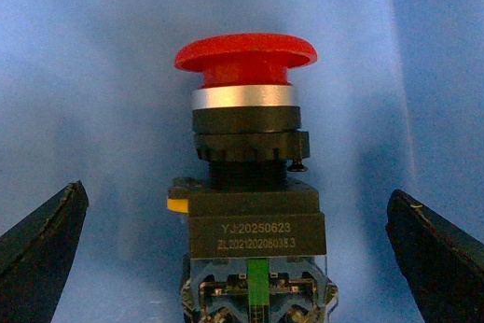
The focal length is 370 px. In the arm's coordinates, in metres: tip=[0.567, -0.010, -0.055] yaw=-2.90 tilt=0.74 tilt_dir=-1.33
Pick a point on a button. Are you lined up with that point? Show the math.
Button: pixel (247, 148)
Going straight down, the gripper lands at: (230, 186)
Error right in the image ~ 0.002 m
Error up in the image ~ 0.008 m
Image right, in the arm's axes = (cos(yaw), sin(yaw)) = (cos(-2.90), sin(-2.90)) = (-0.971, -0.239)
Image up, in the arm's axes = (-sin(yaw), cos(yaw)) = (0.239, -0.971)
Move = error right * image right + error up * image up = 0.002 * (-0.971, -0.239) + 0.008 * (0.239, -0.971) = (0.000, -0.008) m
Goal = tip + move = (0.567, -0.010) + (0.000, -0.008) = (0.567, -0.018) m
Distance to move = sqrt(0.000**2 + (-0.008)**2) = 0.008 m
Lined up (within 0.02 m)? 0.008 < 0.02, so yes
